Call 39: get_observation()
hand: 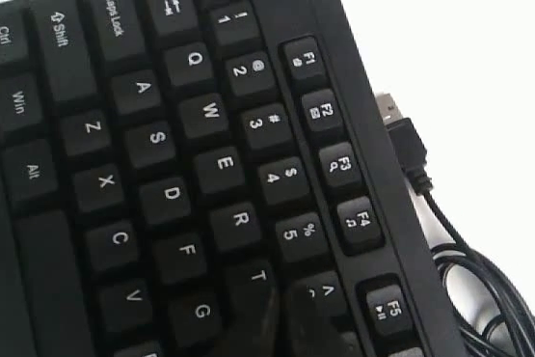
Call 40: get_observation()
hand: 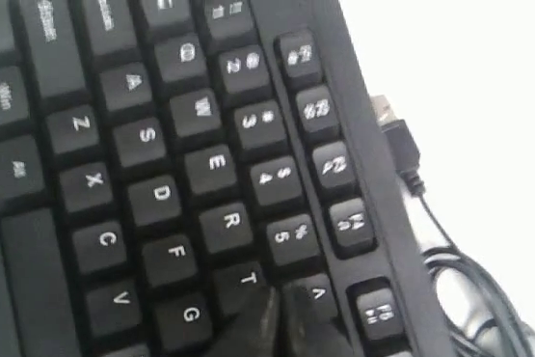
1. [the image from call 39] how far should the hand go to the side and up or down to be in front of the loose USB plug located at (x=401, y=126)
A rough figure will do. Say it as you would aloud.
two inches right, two inches up
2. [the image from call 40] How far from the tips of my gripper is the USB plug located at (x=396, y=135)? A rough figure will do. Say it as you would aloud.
four inches
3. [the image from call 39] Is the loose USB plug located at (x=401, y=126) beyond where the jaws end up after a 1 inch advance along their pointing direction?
yes
